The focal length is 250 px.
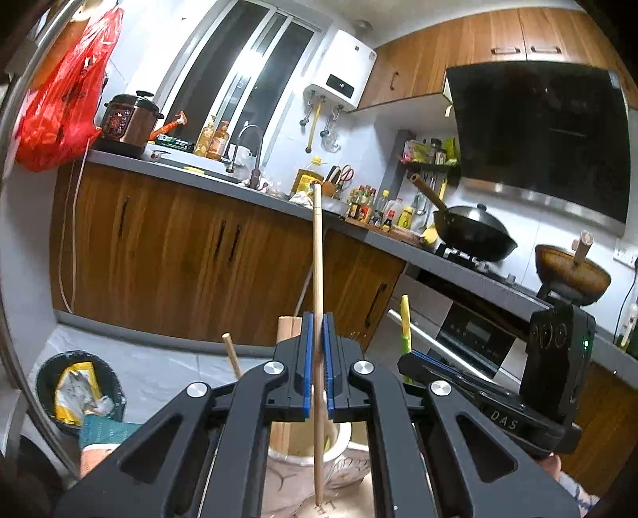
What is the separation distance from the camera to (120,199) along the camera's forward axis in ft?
2.173

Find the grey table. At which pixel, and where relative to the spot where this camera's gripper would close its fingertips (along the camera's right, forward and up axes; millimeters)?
(179, 173), offset (-483, 599, 346)

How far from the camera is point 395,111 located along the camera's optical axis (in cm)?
121.2

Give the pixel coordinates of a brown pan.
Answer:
[572,274]

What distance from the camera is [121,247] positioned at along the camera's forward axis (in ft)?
2.348

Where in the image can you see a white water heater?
(341, 77)

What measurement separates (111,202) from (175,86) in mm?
1004

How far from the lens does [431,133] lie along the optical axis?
121.5 cm

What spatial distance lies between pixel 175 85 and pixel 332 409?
1783mm

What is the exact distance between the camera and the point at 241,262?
0.972m

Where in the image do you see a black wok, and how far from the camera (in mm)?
[472, 236], 696 mm

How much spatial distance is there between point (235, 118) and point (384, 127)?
0.969 meters

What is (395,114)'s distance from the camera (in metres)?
1.251

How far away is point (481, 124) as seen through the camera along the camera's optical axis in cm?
78.7

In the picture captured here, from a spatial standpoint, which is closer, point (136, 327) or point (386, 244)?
point (386, 244)

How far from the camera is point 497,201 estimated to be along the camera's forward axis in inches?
36.27

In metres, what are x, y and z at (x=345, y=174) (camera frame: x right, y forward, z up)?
(0.182, 1.437, 0.537)

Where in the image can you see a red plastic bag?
[59,99]

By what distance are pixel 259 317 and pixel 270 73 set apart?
1597mm

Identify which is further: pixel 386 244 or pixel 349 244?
pixel 349 244

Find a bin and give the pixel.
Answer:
(75,388)

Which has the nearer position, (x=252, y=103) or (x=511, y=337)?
(x=511, y=337)

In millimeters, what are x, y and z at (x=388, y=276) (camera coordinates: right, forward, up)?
(225, 738, -45)
